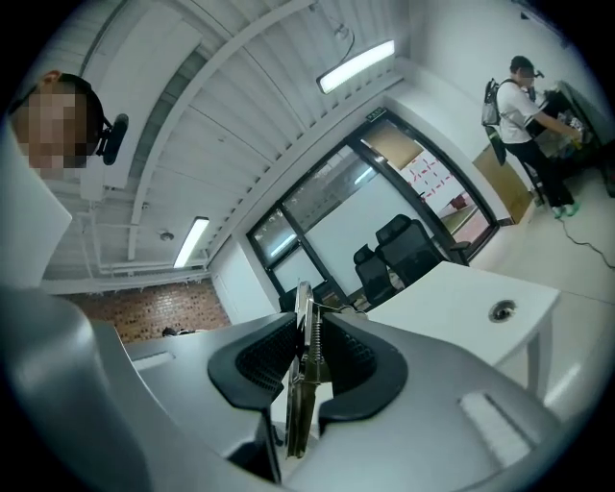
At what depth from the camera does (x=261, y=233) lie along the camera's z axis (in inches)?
104.70

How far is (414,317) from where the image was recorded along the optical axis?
0.395 metres

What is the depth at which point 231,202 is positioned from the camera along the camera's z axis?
2.207 metres

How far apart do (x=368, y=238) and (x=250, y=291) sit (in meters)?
2.070

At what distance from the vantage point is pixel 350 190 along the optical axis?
6.624 ft

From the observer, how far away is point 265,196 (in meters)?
2.250

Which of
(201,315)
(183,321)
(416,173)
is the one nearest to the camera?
(416,173)

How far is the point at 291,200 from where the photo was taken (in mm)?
2420

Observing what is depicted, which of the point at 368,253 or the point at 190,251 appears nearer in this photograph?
the point at 368,253

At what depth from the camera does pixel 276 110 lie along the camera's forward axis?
4.424 feet

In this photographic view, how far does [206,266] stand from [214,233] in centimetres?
78.6

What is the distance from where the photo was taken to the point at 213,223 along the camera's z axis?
2329 mm

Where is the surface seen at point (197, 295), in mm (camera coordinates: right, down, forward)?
(-2194, 1051, 2345)

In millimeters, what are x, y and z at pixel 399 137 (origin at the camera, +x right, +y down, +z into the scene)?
(1367, -1576, 1672)

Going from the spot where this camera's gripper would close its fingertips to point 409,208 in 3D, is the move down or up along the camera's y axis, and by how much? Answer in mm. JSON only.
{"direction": "up", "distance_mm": 516}

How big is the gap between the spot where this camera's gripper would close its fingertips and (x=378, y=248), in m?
1.312

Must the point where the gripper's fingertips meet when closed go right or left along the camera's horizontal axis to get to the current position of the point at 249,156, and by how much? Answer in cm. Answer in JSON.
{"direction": "left", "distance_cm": 80.0}

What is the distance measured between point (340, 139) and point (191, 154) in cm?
210.3

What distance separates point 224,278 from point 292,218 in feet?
5.975

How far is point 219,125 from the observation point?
115.2 cm

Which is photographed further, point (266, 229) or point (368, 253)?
point (266, 229)

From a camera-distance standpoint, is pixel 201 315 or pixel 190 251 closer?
pixel 190 251

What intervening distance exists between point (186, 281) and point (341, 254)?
299.9 centimetres

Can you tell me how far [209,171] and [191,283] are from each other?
2.232 metres

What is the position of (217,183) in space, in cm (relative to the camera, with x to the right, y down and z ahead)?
(-128.2, -84.0, 175.7)

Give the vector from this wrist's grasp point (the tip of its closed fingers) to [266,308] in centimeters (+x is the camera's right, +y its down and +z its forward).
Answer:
(-66.3, 101.7, 204.0)

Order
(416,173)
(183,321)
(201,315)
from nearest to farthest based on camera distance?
(416,173), (183,321), (201,315)
